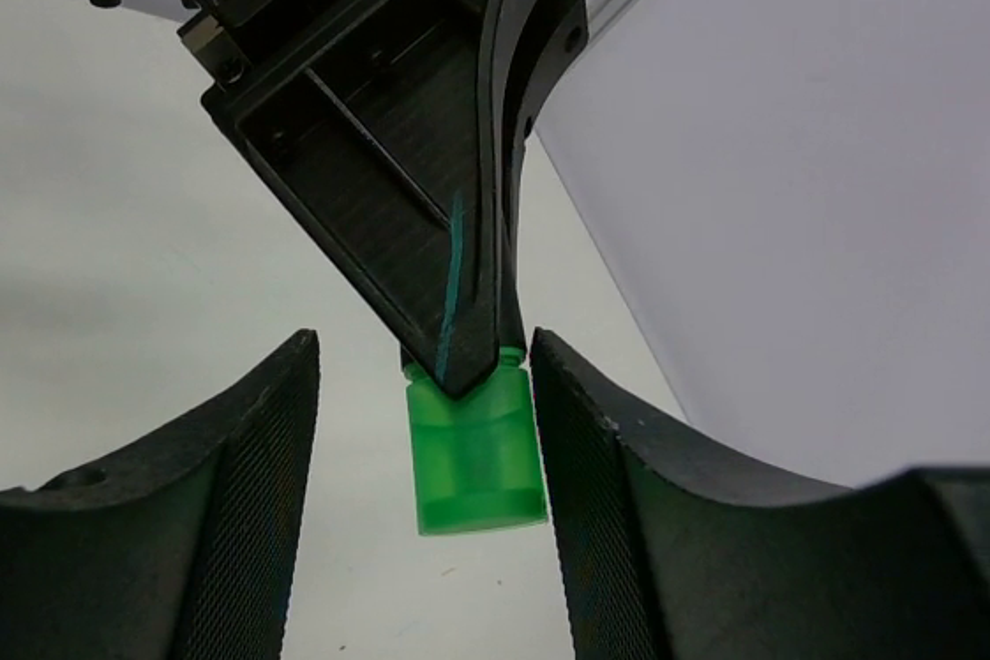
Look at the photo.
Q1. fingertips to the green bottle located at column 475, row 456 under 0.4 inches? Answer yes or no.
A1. No

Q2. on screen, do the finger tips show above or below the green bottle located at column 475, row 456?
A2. Above

